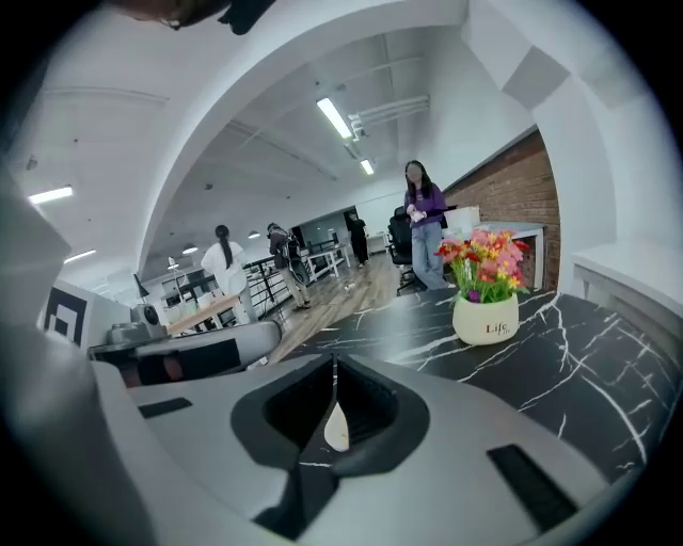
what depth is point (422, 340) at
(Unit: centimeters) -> 28.6 centimeters
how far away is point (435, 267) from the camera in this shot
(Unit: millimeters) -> 1536 millimeters
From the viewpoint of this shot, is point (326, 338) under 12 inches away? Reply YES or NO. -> NO
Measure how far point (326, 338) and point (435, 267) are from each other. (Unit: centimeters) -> 156.6 centimeters
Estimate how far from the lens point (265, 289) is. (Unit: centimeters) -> 289.2 centimeters
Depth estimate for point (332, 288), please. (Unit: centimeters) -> 339.9 centimeters
